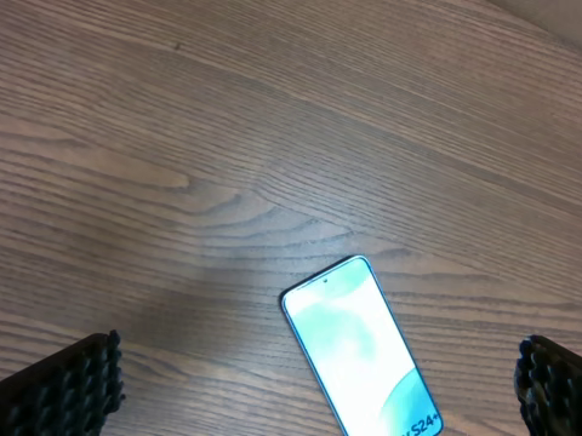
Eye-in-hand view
[INFO] distance camera to the spot at (535, 59): 372 mm
[INFO] the spot at (28, 47) distance from viewpoint: 279 mm
[INFO] greater camera distance (the spot at (569, 281), the spot at (199, 257)): the spot at (569, 281)
[INFO] the spot at (187, 42) depth estimate: 302 mm
[INFO] range the spot at (187, 42) to the spot at (441, 56): 220 mm
[INFO] real distance the spot at (199, 257) to the spot at (28, 47): 188 mm
[INFO] depth of the spot at (334, 49): 327 mm
